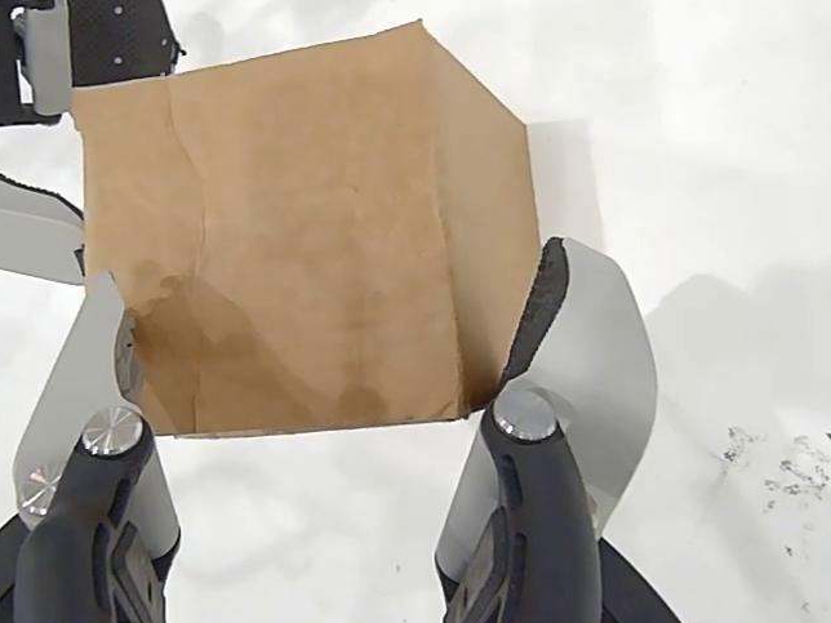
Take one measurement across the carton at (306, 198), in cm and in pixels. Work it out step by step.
Physical span ≈ 7.3 cm
Edge pixels: (292, 50), (330, 430)
Apparent span = √((330 - 292)² + (430 - 50)²) = 382 px
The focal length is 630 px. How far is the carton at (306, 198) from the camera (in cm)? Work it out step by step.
Depth = focal length × physical span / apparent span = 630 × 7.3 / 382 = 12.0 cm
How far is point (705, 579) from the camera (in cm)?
15.8
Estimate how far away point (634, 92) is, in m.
0.174
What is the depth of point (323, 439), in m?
0.230
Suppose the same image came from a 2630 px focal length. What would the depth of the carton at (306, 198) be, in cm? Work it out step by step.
Depth = focal length × physical span / apparent span = 2630 × 7.3 / 382 = 50.3 cm
